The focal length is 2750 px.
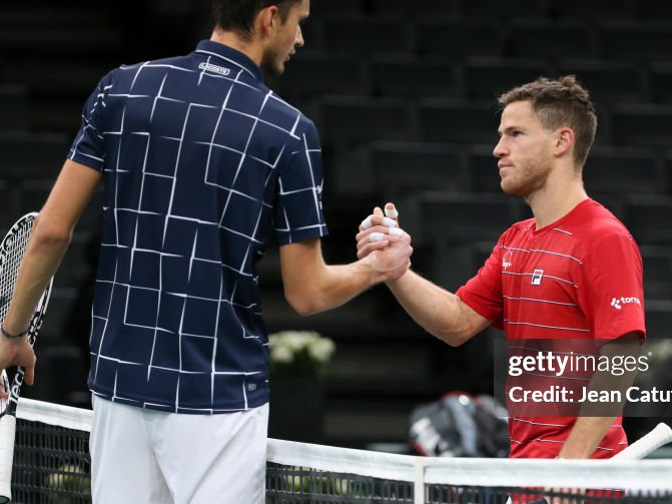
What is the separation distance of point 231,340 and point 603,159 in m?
11.8

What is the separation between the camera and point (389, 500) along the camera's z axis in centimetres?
538

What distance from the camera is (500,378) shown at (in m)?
11.9

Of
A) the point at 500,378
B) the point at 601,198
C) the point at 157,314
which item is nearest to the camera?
the point at 157,314

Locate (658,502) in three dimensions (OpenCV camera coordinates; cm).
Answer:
(55, 43, 467)

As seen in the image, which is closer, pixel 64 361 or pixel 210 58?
pixel 210 58

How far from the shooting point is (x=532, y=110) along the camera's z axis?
20.9 ft

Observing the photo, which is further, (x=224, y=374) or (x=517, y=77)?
(x=517, y=77)

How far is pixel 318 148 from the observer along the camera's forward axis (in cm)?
519

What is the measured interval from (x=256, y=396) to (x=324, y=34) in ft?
43.9

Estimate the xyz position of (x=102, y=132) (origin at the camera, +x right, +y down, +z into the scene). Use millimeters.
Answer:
(-435, -222, 5148)

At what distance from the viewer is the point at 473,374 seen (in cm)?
1534

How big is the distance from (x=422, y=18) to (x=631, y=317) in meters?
13.6

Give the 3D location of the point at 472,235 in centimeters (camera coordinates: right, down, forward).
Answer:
(77, -9, 1556)

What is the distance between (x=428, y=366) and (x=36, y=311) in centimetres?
1084

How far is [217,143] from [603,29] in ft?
48.8

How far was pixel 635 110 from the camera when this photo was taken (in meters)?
18.0

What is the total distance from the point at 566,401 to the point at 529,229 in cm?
53

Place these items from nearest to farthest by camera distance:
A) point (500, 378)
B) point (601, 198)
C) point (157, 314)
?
point (157, 314) < point (500, 378) < point (601, 198)

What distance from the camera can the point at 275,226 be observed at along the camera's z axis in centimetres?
518

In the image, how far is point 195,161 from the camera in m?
5.03

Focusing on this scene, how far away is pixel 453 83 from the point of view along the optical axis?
18.1m

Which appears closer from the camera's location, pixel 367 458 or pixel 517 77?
pixel 367 458
